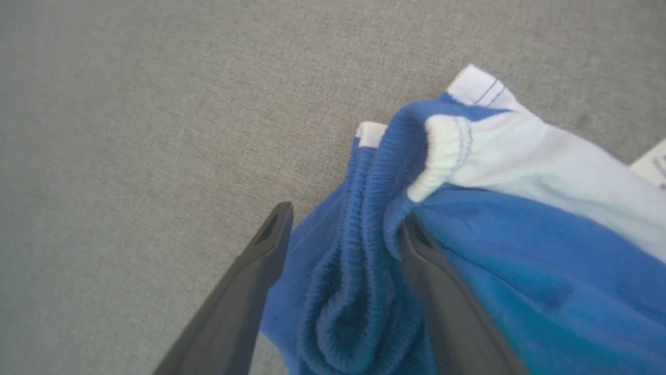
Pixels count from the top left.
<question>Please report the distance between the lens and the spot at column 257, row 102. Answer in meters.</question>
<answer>It's roughly 0.149 m from the lens.</answer>
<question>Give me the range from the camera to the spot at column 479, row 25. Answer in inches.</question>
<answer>5.3 in.</answer>
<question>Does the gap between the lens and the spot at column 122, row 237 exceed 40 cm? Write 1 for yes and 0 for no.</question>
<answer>0</answer>
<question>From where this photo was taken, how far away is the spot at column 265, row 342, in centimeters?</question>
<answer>13.3 cm or so.</answer>
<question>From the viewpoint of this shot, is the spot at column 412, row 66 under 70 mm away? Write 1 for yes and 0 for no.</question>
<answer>0</answer>
